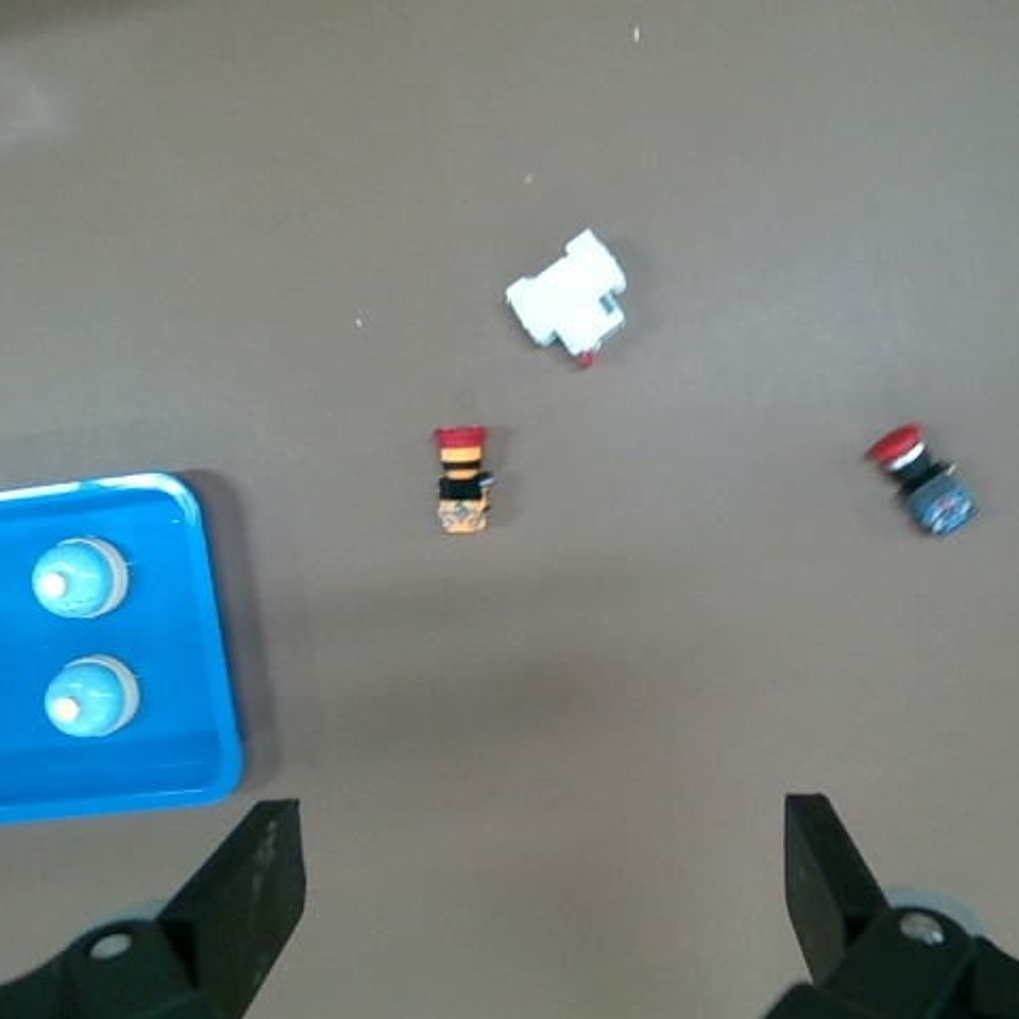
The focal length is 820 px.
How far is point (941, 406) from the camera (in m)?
0.598
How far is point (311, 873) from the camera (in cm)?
67.1
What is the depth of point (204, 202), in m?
0.625
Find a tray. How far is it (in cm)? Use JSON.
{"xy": [9, 769], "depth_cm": 67.8}
